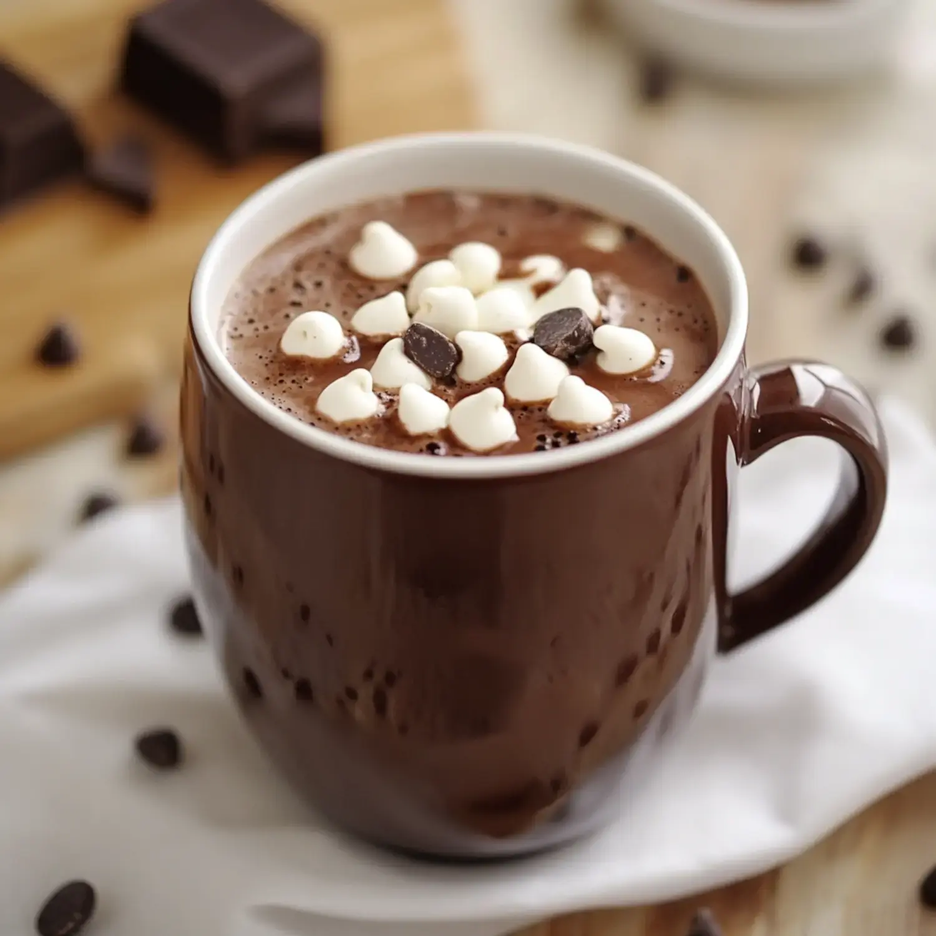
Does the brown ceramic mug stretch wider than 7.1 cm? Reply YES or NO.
YES
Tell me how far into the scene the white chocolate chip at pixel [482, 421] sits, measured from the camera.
The depth is 32.0 cm.
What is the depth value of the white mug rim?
About 30.5 cm.
